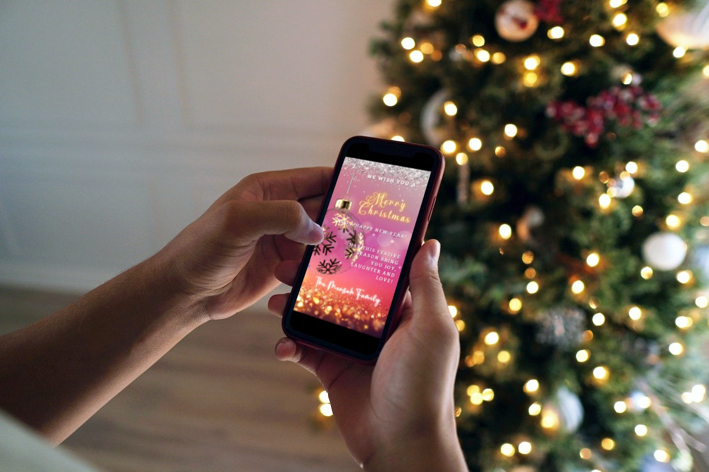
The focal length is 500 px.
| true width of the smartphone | 7 cm |
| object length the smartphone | 14 cm |
